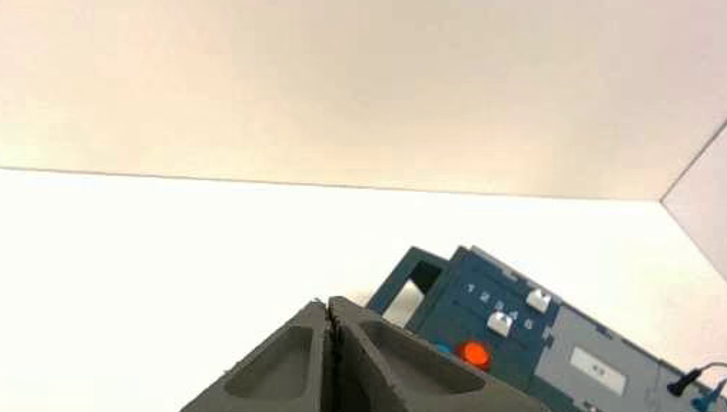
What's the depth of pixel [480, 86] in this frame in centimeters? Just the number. 73
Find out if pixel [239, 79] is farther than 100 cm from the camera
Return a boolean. False
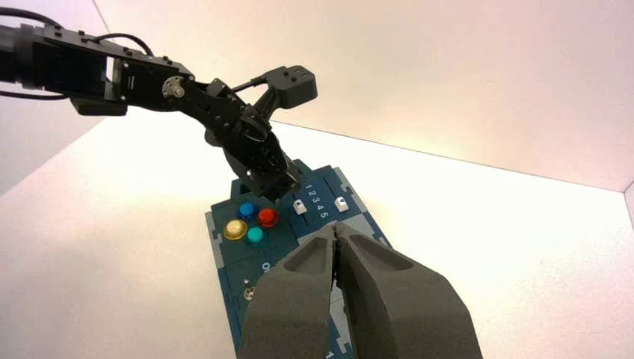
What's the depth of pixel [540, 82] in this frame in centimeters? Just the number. 47
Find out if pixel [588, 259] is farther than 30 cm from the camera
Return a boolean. True
